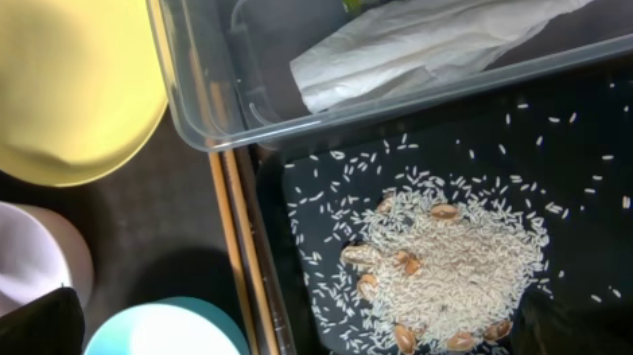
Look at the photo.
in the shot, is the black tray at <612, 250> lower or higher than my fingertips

higher

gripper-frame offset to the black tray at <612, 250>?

20.9 cm right; 9.6 cm down; 16.6 cm forward

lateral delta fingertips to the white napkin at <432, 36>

8.5 cm right

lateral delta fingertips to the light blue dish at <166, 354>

9.7 cm left

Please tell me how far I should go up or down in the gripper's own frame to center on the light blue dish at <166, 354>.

19.5 cm down

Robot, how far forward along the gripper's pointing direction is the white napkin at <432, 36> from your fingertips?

20.6 cm

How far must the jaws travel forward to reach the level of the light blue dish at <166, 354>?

17.1 cm

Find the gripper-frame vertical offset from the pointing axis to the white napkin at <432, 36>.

3.4 cm up

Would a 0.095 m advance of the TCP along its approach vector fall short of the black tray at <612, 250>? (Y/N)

Y

